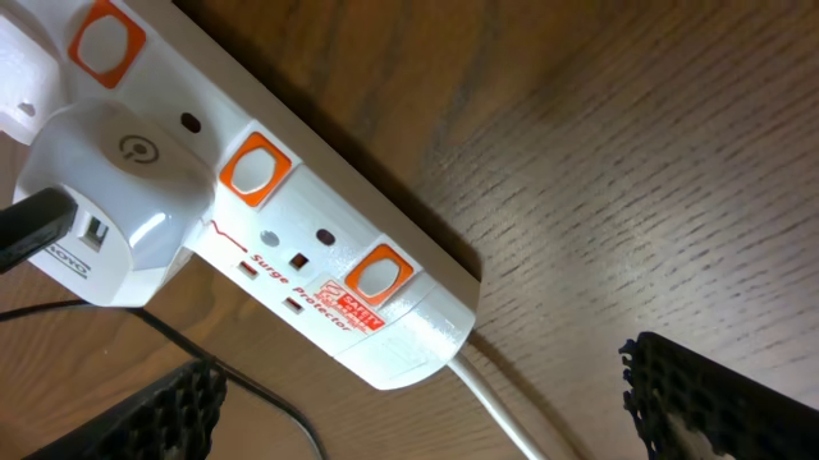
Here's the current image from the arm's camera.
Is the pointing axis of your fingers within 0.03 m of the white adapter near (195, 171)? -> No.
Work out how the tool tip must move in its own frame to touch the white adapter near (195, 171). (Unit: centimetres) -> 6.0 to the left, then 3.6 up, then 4.2 forward
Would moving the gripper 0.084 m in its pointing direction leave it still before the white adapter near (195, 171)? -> No.
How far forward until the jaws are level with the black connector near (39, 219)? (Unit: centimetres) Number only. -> 1.9
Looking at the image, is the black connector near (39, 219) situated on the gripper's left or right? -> left
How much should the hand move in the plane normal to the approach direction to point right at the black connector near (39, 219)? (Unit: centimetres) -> 8.8 to the left, then 3.2 up
